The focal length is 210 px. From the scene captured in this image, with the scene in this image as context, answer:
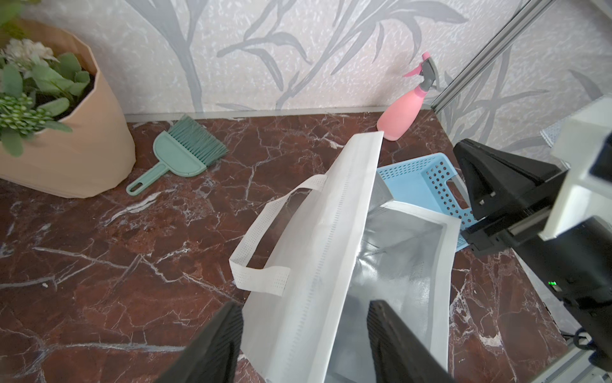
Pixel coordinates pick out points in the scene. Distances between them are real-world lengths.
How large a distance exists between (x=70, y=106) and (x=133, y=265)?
0.240m

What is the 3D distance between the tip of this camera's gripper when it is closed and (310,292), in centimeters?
6.6

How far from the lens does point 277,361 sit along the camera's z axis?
0.139 m

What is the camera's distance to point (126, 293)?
350 millimetres

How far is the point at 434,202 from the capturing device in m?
0.600

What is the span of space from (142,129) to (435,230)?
0.584m

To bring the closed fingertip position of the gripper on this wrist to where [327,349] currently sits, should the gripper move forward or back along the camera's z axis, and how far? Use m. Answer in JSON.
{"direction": "forward", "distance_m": 0.035}

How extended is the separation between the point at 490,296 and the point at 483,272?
0.053m

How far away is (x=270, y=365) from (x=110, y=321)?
348 mm

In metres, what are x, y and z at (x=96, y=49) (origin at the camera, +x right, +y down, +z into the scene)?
(-0.363, -0.229, 0.372)

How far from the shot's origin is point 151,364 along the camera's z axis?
323 millimetres

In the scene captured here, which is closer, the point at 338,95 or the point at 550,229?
the point at 550,229

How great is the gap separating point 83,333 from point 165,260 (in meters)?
0.132

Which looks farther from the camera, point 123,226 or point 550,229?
point 123,226

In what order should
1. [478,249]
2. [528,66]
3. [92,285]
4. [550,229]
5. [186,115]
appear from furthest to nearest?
1. [528,66]
2. [186,115]
3. [92,285]
4. [478,249]
5. [550,229]

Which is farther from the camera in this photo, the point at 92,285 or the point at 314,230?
the point at 92,285

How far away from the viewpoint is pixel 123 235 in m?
0.380

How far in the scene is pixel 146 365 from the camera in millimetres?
321

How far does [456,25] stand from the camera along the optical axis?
54.9 cm

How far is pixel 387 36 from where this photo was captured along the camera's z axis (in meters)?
0.521

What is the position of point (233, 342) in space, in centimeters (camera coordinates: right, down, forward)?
(-3.0, 6.0, 9.0)

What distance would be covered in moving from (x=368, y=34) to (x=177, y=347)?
2.267 ft

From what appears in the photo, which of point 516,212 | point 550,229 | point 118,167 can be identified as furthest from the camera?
point 118,167

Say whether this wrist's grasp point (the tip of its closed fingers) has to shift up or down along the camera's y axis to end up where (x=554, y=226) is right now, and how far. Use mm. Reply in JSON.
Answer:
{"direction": "up", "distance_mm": 25}

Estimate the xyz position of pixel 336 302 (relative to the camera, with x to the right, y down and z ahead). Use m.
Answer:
(0.021, 0.071, 0.145)

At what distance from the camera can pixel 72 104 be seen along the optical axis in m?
0.278

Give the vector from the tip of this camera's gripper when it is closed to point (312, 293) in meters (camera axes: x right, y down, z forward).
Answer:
(0.006, 0.020, 0.062)
